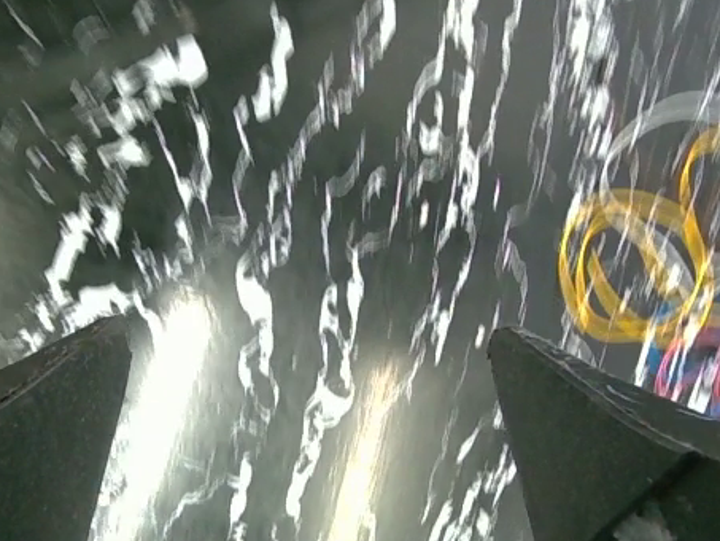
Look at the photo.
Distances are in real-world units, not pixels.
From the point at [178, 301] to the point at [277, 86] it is 132 mm.
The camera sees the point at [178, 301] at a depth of 325 mm.
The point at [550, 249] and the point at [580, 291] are 43 mm apart.
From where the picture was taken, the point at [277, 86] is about 348 mm away.
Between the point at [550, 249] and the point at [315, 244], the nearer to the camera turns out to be the point at [315, 244].
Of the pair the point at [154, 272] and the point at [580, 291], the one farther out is the point at [580, 291].
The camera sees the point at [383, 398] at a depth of 385 mm.
